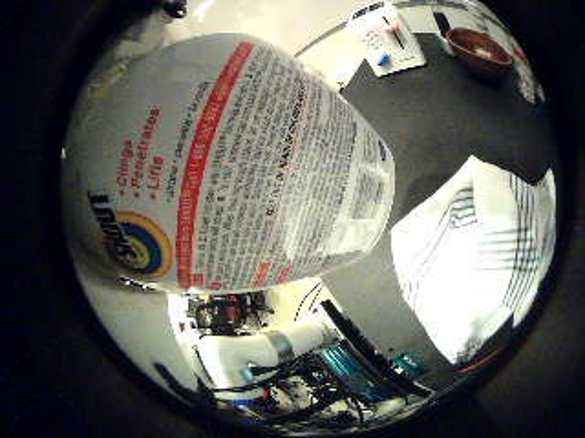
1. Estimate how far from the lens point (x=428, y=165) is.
19.8 centimetres.
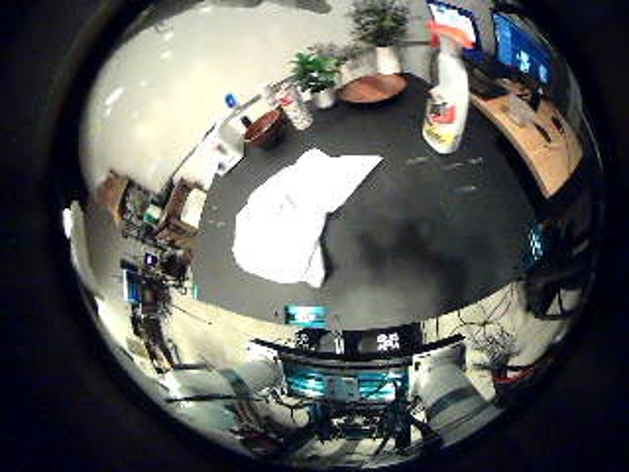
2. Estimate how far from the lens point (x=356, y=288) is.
25.1 centimetres.
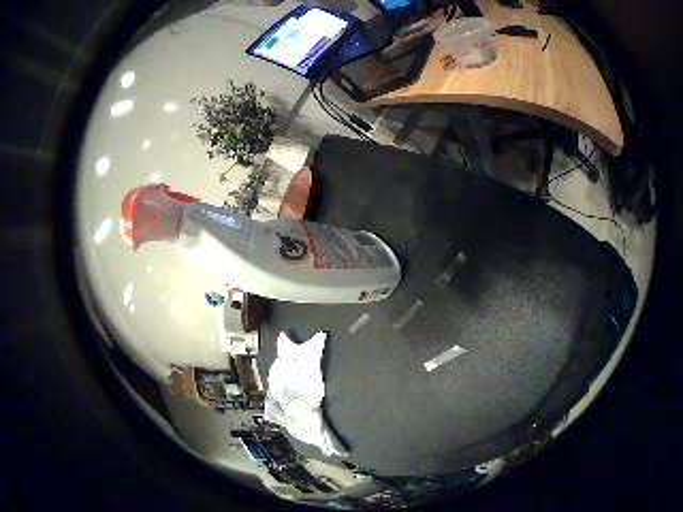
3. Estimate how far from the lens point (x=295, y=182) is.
52.7 centimetres.
